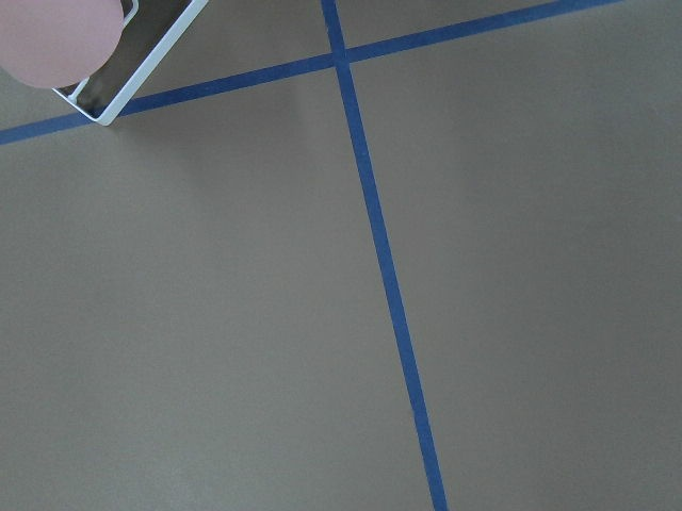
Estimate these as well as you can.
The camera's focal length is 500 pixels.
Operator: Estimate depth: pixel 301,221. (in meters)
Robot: Roughly 0.35 m
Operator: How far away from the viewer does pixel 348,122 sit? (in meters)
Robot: Roughly 0.34 m
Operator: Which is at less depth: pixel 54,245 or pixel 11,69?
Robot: Pixel 11,69
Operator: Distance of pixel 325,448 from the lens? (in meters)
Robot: Roughly 0.35 m
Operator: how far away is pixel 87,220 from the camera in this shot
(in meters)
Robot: Roughly 0.35 m
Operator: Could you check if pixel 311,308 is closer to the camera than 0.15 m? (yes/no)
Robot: No
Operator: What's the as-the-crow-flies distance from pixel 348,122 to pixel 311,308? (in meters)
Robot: Roughly 0.13 m
